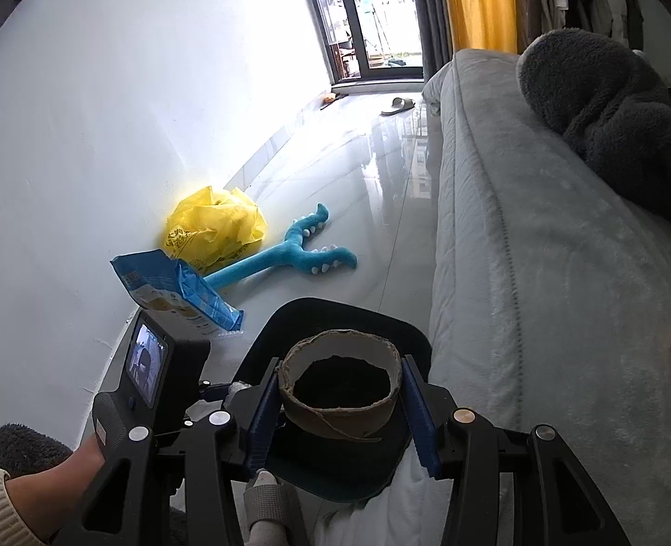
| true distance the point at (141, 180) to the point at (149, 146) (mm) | 117 |
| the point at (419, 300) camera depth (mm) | 656 |
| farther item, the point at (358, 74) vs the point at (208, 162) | point at (358, 74) |
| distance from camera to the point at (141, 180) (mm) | 712 |
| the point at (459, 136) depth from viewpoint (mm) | 348 |
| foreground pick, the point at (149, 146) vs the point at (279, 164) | point at (149, 146) |
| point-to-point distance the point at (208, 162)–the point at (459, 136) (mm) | 944 |
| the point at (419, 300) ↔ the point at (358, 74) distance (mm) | 2044 |
